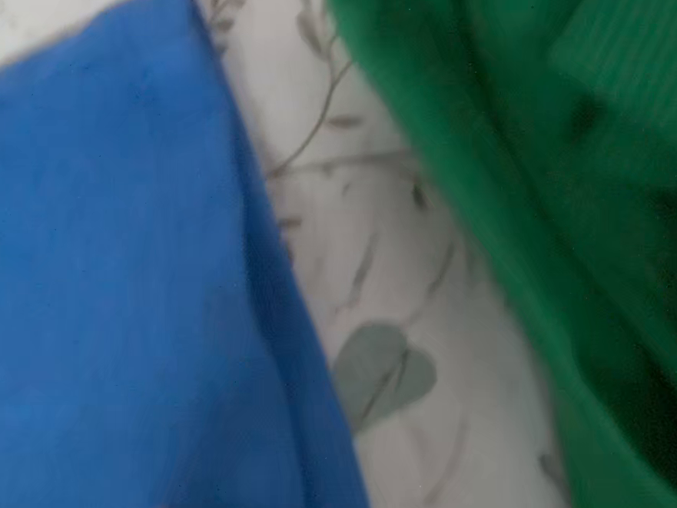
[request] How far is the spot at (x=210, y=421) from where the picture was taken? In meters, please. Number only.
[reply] 0.099
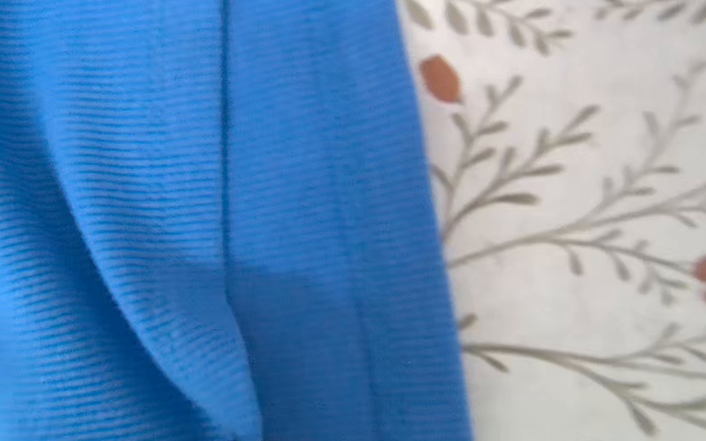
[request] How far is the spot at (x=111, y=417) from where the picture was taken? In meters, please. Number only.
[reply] 0.088
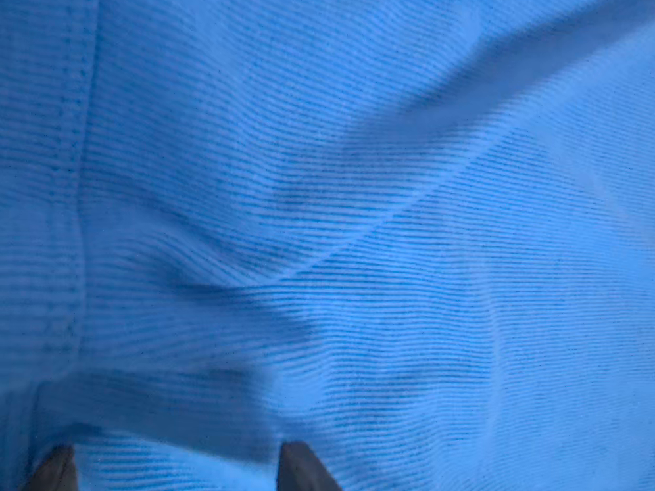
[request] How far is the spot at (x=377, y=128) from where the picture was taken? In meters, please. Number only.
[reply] 0.116
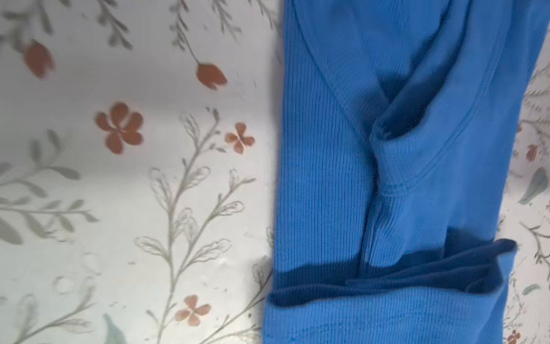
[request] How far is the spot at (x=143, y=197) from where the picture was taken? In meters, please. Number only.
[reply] 0.151
